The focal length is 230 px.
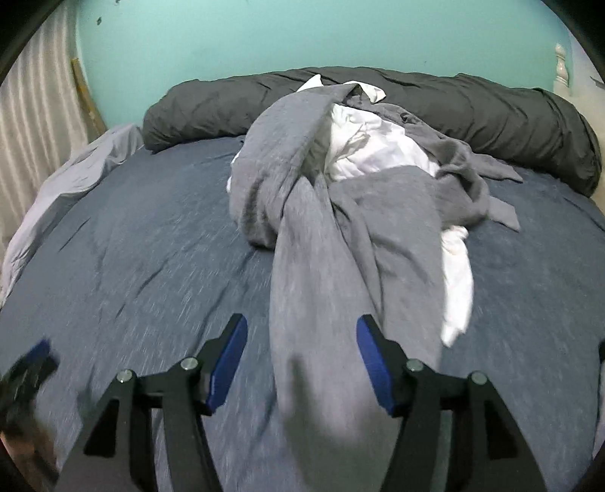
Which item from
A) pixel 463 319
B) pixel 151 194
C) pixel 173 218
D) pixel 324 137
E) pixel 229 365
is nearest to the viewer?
pixel 229 365

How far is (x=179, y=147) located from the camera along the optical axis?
721 mm

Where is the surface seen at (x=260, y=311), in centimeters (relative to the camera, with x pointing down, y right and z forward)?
(5.8, -4.9, 26.2)

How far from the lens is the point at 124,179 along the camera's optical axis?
2.136 ft

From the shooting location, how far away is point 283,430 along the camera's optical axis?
17.0 cm

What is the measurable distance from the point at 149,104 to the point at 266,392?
145.9 centimetres

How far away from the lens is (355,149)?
0.348 meters

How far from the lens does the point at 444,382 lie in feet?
0.217

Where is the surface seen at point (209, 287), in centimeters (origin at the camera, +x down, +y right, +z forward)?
(3.6, -12.5, 29.2)

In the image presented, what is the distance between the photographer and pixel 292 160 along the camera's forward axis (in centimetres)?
27.2

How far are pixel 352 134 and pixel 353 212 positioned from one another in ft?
0.538

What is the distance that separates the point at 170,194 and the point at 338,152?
1.316 feet

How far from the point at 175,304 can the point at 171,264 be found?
81 mm

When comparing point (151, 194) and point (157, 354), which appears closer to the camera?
point (157, 354)

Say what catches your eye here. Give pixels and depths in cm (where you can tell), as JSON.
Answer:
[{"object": "rolled dark grey duvet", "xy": [491, 114]}, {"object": "blue bedspread", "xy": [144, 242], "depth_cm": 37.4}, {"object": "long grey garment", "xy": [325, 272]}, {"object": "cream headboard post", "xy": [561, 64]}]

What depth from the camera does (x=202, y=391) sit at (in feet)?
0.214

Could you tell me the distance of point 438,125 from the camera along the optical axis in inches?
17.77
